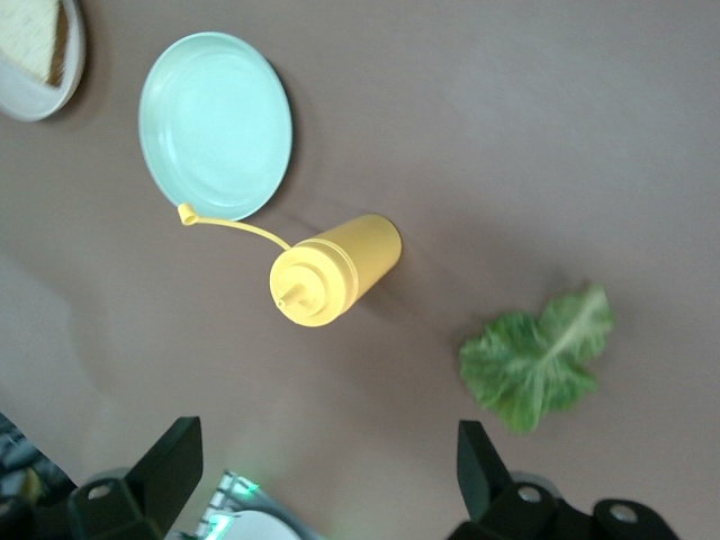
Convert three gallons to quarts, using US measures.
Three US gallons is 12 quarts.
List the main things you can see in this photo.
Mint plate, yellow squeeze bottle, leafy green, bread-like slice on a white plate, black gripper fingers
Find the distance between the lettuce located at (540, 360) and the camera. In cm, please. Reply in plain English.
That's 42 centimeters.
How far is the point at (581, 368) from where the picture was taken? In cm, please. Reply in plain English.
About 42 centimeters.
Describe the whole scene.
A plain grey-brown surface is seen from above, with a yellow squeeze bottle near the middle, a pale mint plate above it and a leafy green piece to the right. Part of a white plate with a bread-like slice on it shows in the top left corner. Two black gripper fingers reach in from the bottom, with a device glowing green between them.
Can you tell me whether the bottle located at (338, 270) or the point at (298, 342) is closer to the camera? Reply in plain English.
The bottle located at (338, 270) is closer.
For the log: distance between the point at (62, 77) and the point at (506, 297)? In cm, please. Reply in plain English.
Around 61 centimeters.
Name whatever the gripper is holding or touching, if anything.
Nothing
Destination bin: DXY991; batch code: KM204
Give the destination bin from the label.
The destination bin is DXY991.
